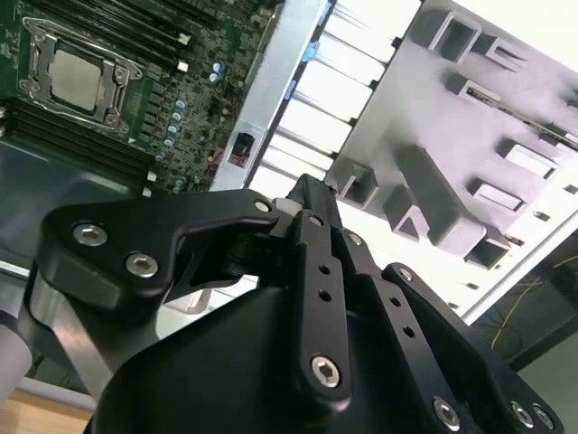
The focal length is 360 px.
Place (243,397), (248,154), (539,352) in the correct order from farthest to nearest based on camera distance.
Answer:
(539,352)
(248,154)
(243,397)

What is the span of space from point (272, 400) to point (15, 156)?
39.8cm

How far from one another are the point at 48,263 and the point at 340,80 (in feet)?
1.028

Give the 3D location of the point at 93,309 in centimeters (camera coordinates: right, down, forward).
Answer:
(-3.8, 1.9, 7.0)

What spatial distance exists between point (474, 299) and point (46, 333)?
0.508m

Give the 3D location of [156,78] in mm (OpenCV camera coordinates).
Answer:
(-118, -123, 320)

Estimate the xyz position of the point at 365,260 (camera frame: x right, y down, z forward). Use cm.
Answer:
(2.5, 1.5, 11.7)

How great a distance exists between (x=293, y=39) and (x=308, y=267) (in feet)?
0.390

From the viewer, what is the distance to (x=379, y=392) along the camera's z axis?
73 millimetres

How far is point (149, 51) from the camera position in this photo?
0.308 m

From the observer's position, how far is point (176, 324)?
0.886ft

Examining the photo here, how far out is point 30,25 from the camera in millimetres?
300

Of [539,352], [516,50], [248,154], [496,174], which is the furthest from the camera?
[539,352]

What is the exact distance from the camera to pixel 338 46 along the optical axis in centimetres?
31.9

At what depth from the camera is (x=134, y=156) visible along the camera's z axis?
0.361 m

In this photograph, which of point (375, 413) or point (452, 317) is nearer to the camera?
point (375, 413)

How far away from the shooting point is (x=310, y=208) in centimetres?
13.8

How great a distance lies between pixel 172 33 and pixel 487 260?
389 millimetres

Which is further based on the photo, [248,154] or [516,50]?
[516,50]

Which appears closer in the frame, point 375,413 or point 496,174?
point 375,413

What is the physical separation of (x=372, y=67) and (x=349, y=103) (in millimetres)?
38

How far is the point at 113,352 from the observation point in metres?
0.065

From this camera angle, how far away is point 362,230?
423 mm
